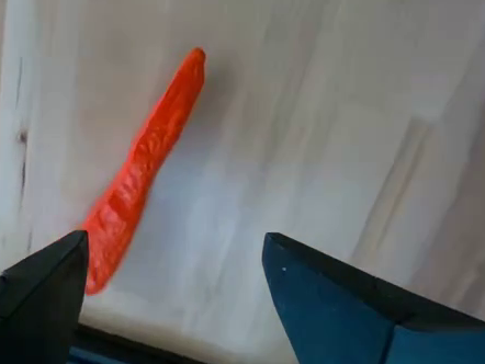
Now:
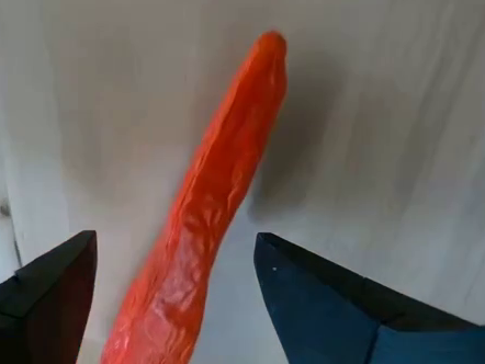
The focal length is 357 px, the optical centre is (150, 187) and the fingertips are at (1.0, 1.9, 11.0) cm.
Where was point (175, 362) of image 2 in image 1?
[116, 246]
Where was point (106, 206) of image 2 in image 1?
[90, 146]
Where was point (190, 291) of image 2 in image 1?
[134, 195]
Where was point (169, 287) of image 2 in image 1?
[122, 189]
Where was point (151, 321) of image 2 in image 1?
[106, 213]
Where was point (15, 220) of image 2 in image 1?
[29, 146]
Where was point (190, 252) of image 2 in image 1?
[137, 168]
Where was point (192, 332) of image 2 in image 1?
[131, 226]
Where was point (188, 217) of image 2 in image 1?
[139, 146]
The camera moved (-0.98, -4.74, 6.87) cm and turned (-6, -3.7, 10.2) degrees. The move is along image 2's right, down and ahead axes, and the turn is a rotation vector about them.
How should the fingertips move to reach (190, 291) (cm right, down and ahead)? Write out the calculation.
In image 1: (134, 195)
Lens distortion: small
Without the rotation = (134, 195) rotated by (6, 3.7, -10.2) degrees = (155, 158)
Parallax in y = 158 - 291 = -133 px
Pixels from centre = 158 - 187 = -29 px
Depth = (focal length × move down - pixels from centre × move ahead) / parallax = (357 × (-4.74) - (-29) × 6.87) / (-133) = (-1692.18 - (-199.23)) / (-133) = -1492.95 / (-133) = 11.2 cm
Right of the camera = (x - centre x) × depth / focal length = (190 - 150) × 11.2 / 357 = 1.3 cm
Down from the camera = (y - centre y) × depth / focal length = (291 - 187) × 11.2 / 357 = 3.3 cm
Offset = (right, down, depth) - fingertips = (1.3, 3.3, 11.2) - (1.0, 1.9, 11.0) = (0.3, 1.4, 0.2) cm
Is that point where the fingertips would close? maybe
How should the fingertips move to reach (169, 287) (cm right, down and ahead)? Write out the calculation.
In image 1: (122, 189)
Lens distortion: small
Without the rotation = (122, 189) rotated by (6, 3.7, -10.2) degrees = (142, 155)
Parallax in y = 155 - 287 = -132 px
Pixels from centre = 155 - 187 = -32 px
Depth = (focal length × move down - pixels from centre × move ahead) / parallax = (357 × (-4.74) - (-32) × 6.87) / (-132) = (-1692.18 - (-219.84)) / (-132) = -1472.34 / (-132) = 11.2 cm
Right of the camera = (x - centre x) × depth / focal length = (169 - 150) × 11.2 / 357 = 0.6 cm
Down from the camera = (y - centre y) × depth / focal length = (287 - 187) × 11.2 / 357 = 3.1 cm
Offset = (right, down, depth) - fingertips = (0.6, 3.1, 11.2) - (1.0, 1.9, 11.0) = (-0.4, 1.2, 0.2) cm
Is that point where the fingertips would close? maybe
